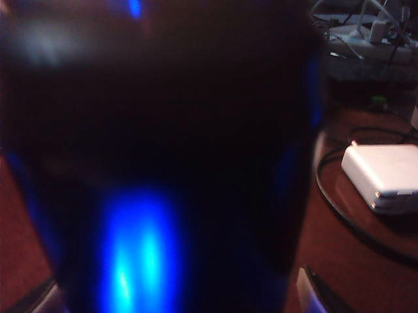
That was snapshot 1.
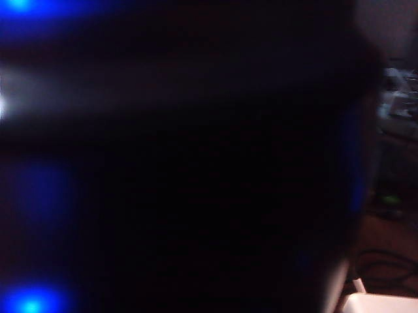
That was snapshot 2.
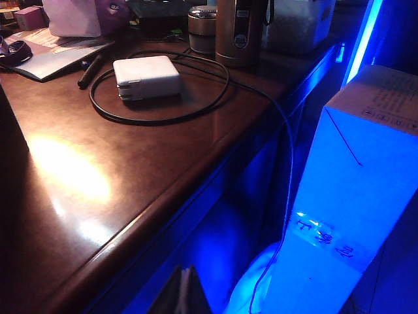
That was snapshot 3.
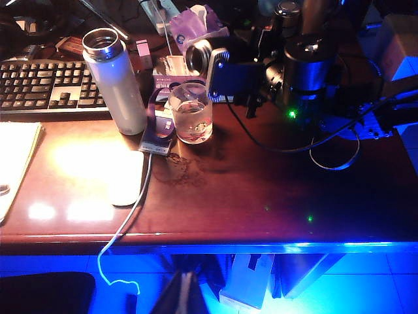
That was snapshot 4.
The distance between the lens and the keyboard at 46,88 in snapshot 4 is 63.8 cm.
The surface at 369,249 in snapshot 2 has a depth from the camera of 35.4 cm.
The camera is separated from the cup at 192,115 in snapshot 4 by 51.1 cm.
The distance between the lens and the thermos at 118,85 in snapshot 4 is 49.1 cm.
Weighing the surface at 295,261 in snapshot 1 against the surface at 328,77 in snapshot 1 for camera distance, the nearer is the surface at 295,261 in snapshot 1.
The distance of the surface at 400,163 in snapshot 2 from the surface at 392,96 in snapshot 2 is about 24.2 cm.
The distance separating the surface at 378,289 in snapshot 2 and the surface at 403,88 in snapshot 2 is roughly 51.6 cm.
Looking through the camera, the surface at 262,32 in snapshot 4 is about 43.5 cm away.
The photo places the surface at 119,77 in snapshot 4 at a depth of 48.1 cm.
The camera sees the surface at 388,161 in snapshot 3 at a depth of 30.7 cm.
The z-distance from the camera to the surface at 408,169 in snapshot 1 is 27.8 cm.
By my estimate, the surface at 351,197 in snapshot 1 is 28.5 cm from the camera.
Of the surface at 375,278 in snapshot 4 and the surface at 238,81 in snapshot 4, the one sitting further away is the surface at 375,278 in snapshot 4.
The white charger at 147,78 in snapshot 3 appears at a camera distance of 37.6 cm.
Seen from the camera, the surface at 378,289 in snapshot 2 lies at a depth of 30.6 cm.
